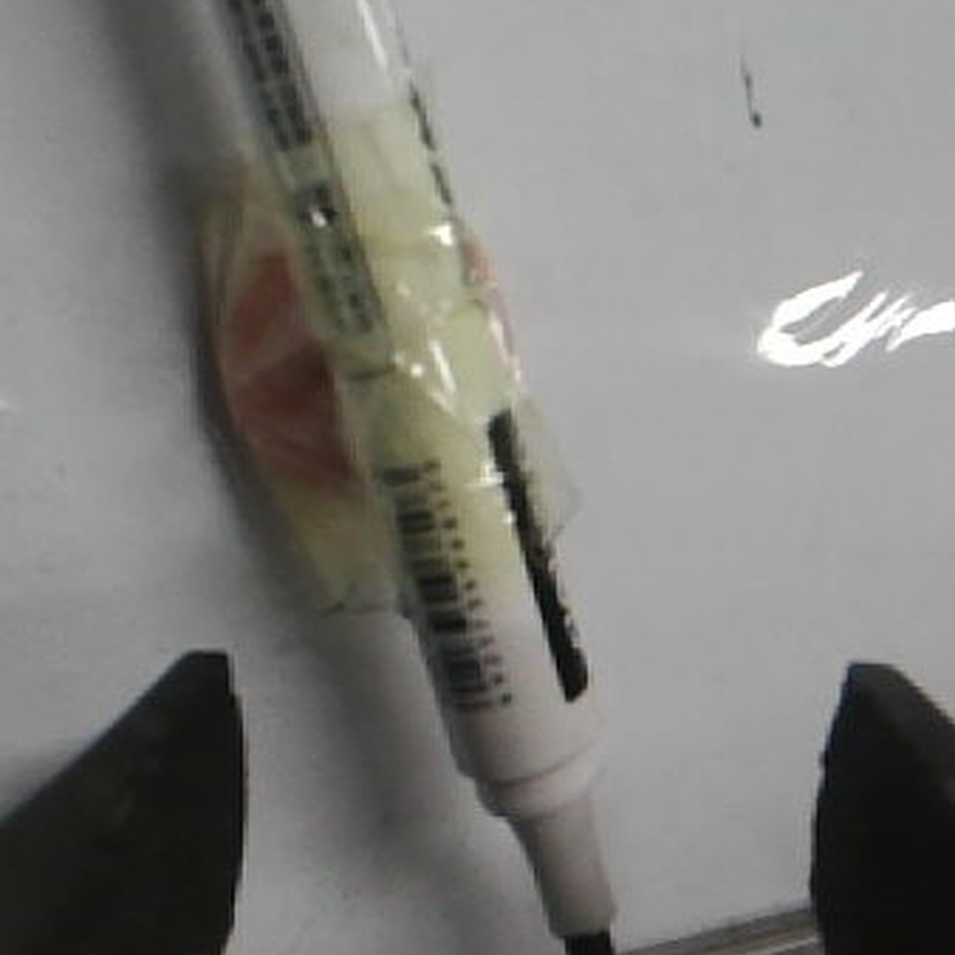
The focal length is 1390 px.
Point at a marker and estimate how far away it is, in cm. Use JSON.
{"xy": [337, 148], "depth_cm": 12.3}
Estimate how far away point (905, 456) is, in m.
0.177
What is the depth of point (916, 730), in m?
0.100
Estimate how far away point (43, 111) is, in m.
0.128
